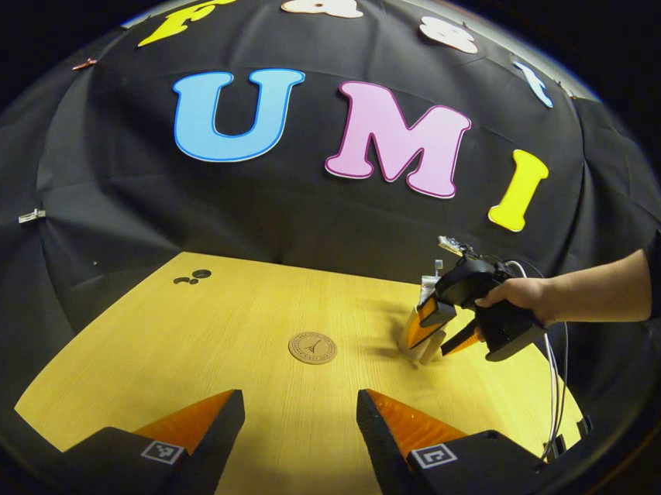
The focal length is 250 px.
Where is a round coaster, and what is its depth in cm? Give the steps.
Pixel: (311, 345)
Edges: (288, 347), (335, 347)
Apparent span = 335 − 288 = 47 px
True span ≈ 8.6 cm
Distance from the camera = focal length × true span / apparent span = 250 × 8.6 / 47 = 45.7 cm
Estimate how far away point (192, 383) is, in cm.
31.4
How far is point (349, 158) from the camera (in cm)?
52.2
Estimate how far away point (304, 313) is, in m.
0.532
